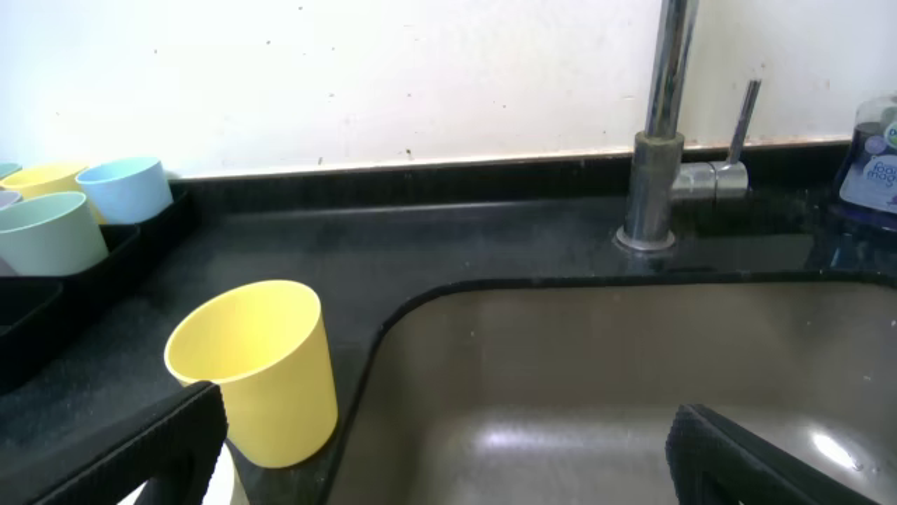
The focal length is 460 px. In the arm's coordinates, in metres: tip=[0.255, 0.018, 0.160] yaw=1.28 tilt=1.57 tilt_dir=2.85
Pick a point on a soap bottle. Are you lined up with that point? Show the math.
Soap bottle: pixel (873, 155)
Where the gripper would land if lowered vertically: below the picture
Offset right in the picture: about 0.310 m
Offset up in the picture: about 0.299 m
Picture right, in the arm's axes = (cos(yaw), sin(yaw)) = (cos(1.28), sin(1.28)) = (0.287, 0.958)
Picture up, in the arm's axes = (-sin(yaw), cos(yaw)) = (-0.958, 0.287)
Move = offset right * picture right + offset up * picture up = 0.310 * (0.287, 0.958) + 0.299 * (-0.958, 0.287) = (-0.197, 0.383) m
Goal = tip + move = (0.255, 0.018) + (-0.197, 0.383) = (0.058, 0.401) m
Distance to move = sqrt((-0.197)^2 + 0.383^2) = 0.431 m
Lined up (within 0.02 m)? 0.431 >= 0.02, so no
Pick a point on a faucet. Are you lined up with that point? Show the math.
Faucet: pixel (659, 140)
Where the gripper would land if lowered vertically: below the picture
Offset right in the picture: about 0.138 m
Offset up in the picture: about 0.283 m
Picture right, in the arm's axes = (cos(yaw), sin(yaw)) = (cos(1.28), sin(1.28)) = (0.287, 0.958)
Picture up, in the arm's axes = (-sin(yaw), cos(yaw)) = (-0.958, 0.287)
Move = offset right * picture right + offset up * picture up = 0.138 * (0.287, 0.958) + 0.283 * (-0.958, 0.287) = (-0.232, 0.213) m
Goal = tip + move = (0.255, 0.018) + (-0.232, 0.213) = (0.023, 0.231) m
Distance to move = sqrt((-0.232)^2 + 0.213^2) = 0.315 m
Lined up (within 0.02 m)? 0.315 >= 0.02, so no
